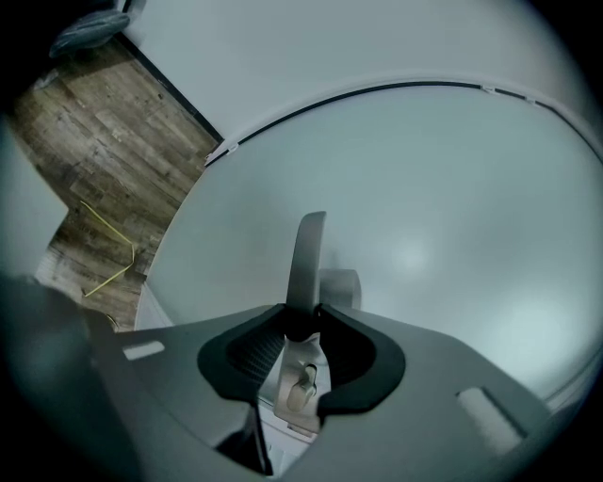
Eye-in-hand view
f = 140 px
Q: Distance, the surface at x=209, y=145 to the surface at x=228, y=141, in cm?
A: 19.9 cm
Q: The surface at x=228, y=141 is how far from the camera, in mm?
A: 756 mm
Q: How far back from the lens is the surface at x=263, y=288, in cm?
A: 21.2 cm
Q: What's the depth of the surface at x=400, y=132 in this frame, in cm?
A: 21.8 cm
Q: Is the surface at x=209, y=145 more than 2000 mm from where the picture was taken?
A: No
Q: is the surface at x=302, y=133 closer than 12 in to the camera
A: No
